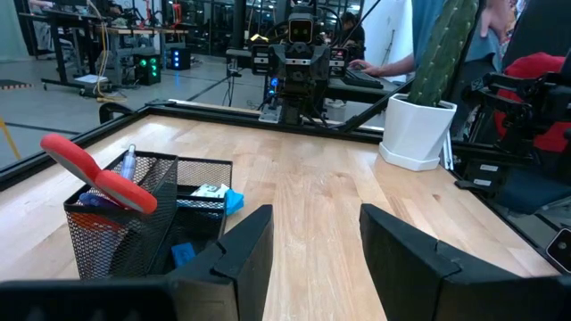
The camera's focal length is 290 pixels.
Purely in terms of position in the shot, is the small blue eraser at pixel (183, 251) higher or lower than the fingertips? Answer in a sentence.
In the shot, the small blue eraser at pixel (183, 251) appears lower than the fingertips.
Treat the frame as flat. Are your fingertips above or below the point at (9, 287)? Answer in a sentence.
The fingertips appear above the point at (9, 287) in the frame.
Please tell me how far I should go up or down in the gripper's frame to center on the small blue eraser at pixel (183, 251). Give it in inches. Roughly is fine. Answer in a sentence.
Go 5 inches down.
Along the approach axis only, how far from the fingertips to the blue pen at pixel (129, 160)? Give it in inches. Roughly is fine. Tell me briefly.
The blue pen at pixel (129, 160): 6 inches.
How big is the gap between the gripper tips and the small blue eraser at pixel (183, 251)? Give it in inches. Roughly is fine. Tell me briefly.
9 inches from the fingertips.
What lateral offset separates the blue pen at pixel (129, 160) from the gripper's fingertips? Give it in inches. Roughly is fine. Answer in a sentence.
It's 6 inches left.
